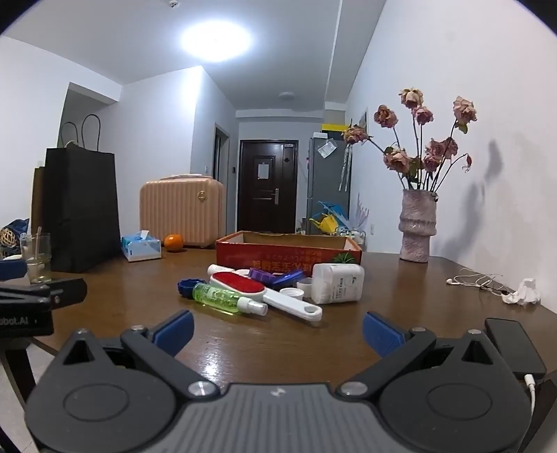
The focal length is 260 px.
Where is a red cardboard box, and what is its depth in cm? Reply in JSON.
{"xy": [289, 252], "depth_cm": 56.3}
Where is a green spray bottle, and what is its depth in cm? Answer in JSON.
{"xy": [218, 297], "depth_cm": 38.1}
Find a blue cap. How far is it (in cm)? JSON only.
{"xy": [186, 286], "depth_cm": 42.8}
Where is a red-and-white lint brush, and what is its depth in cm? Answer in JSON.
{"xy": [257, 289], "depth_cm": 41.1}
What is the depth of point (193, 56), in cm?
242.1
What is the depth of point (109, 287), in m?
0.436
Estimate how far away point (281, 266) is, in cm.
57.2
